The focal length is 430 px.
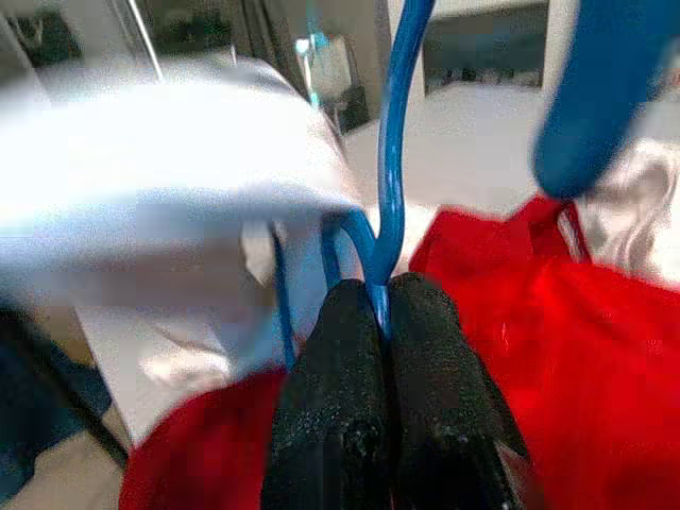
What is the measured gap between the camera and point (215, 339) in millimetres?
220

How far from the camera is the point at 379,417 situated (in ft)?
0.195

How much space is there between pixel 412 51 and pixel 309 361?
0.056m

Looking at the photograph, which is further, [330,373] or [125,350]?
[125,350]

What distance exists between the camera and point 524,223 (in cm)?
31.9

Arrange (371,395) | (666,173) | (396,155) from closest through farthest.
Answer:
(371,395) → (396,155) → (666,173)

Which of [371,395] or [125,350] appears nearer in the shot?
[371,395]

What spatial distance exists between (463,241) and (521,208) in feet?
0.223

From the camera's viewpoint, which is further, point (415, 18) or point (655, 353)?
point (655, 353)

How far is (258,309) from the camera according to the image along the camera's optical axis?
21.7 centimetres

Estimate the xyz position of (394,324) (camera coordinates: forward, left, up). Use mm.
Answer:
(79, -10, -13)

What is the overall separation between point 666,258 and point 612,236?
29mm

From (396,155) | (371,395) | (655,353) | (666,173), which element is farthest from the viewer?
(666,173)

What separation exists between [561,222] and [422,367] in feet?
0.955

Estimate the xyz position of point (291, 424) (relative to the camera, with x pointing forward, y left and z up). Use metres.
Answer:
(0.061, 0.007, -0.024)

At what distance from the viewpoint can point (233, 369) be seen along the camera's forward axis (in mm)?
261

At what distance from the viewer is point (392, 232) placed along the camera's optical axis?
90 mm

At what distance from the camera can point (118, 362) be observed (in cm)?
32.7

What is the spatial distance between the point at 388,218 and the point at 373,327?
25mm

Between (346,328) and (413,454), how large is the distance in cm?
2.2

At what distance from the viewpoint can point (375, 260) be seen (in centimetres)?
9.1

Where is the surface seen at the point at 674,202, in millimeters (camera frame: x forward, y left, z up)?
(261, -205, 31)

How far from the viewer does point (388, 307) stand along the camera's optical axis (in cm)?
8.6
